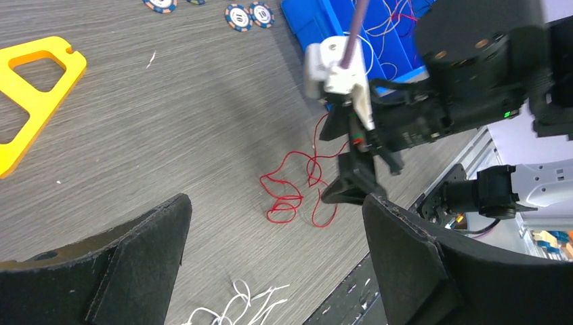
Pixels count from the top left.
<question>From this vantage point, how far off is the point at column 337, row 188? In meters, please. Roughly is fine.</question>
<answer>Approximately 0.31 meters.</answer>
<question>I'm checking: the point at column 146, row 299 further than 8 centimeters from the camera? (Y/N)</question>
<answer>Y.</answer>
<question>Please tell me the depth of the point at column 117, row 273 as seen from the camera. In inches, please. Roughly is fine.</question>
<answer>Approximately 3 inches.</answer>
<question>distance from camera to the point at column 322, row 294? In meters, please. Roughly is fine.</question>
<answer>Approximately 0.40 meters.</answer>
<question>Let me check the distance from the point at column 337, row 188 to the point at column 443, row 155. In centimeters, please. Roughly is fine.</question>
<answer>Approximately 44 centimeters.</answer>
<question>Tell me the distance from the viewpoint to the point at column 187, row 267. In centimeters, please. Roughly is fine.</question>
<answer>Approximately 32 centimeters.</answer>
